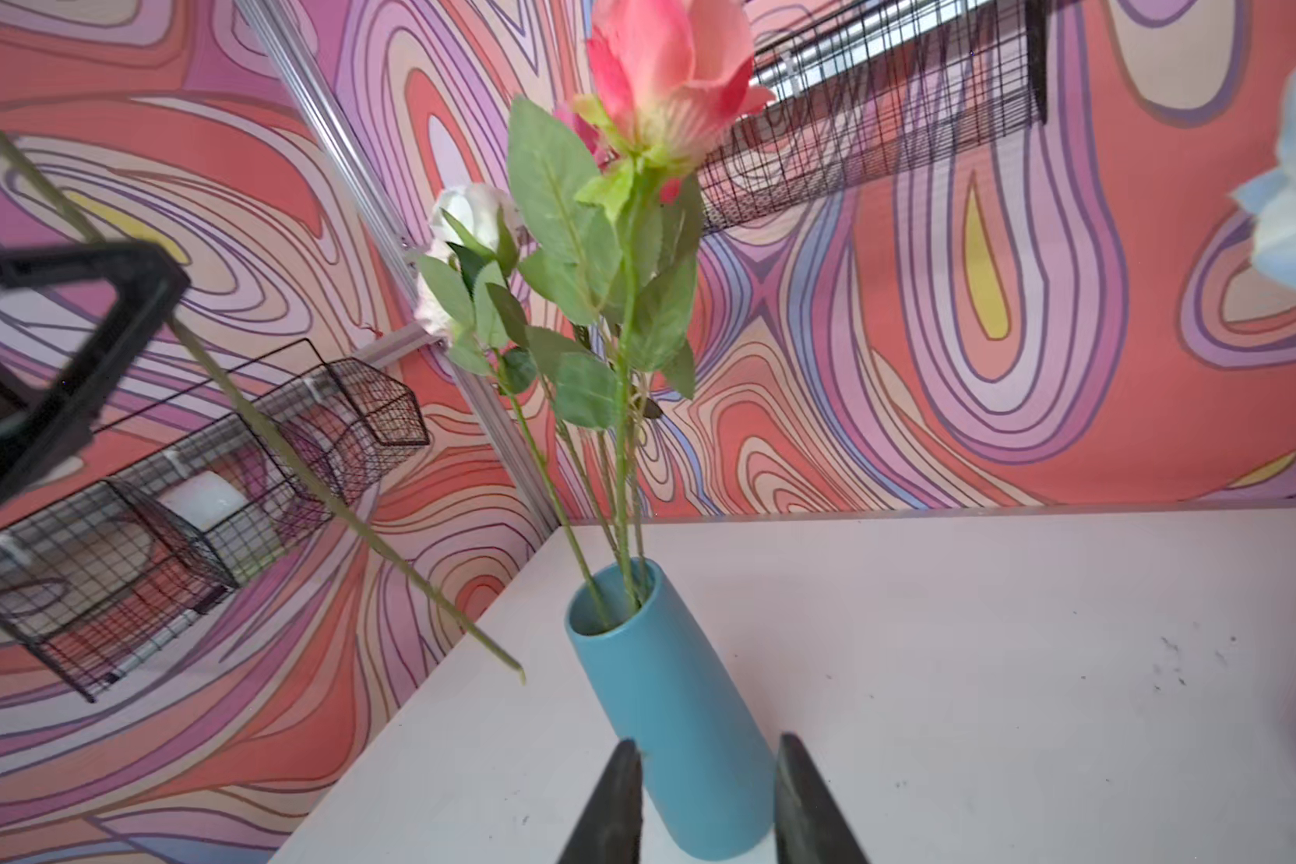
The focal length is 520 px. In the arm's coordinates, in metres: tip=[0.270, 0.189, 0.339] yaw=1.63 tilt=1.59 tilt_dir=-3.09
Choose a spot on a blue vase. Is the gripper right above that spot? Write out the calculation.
Blue vase: at (677, 729)
Going straight down, the gripper lands: below the picture
Offset right in the picture ≈ -0.081 m
Offset up in the picture ≈ 0.172 m
Picture right, in the arm's axes = (cos(yaw), sin(yaw)) = (cos(1.63), sin(1.63)) = (-0.059, 0.998)
Picture up, in the arm's axes = (-sin(yaw), cos(yaw)) = (-0.998, -0.059)
Move = offset right × picture right + offset up × picture up = -0.081 × (-0.059, 0.998) + 0.172 × (-0.998, -0.059) = (-0.167, -0.091) m
Target = tip + move = (0.270, 0.189) + (-0.167, -0.091) = (0.103, 0.098) m
Distance to move = √((-0.167)² + (-0.091)²) = 0.190 m
Lined up (within 0.02 m)? 0.190 ≥ 0.02, so no
